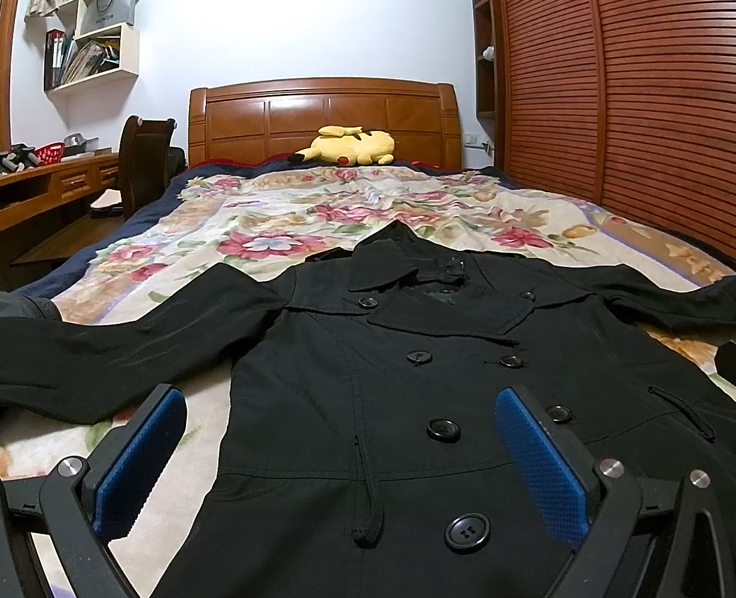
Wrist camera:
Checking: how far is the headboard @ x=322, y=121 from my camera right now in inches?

67.0 inches, roughly.

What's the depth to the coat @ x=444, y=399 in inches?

Approximately 11.0 inches.

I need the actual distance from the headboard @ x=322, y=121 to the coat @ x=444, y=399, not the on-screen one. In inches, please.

About 68.6 inches apart.

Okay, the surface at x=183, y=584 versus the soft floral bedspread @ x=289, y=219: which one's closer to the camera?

Closer: the surface at x=183, y=584

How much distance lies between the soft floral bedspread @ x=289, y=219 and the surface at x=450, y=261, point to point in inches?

approx 18.5 inches

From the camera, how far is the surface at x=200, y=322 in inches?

13.7 inches or so.

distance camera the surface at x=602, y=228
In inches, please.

That's 29.0 inches.

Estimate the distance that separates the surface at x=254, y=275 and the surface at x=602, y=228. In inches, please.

Somewhere around 30.0 inches.

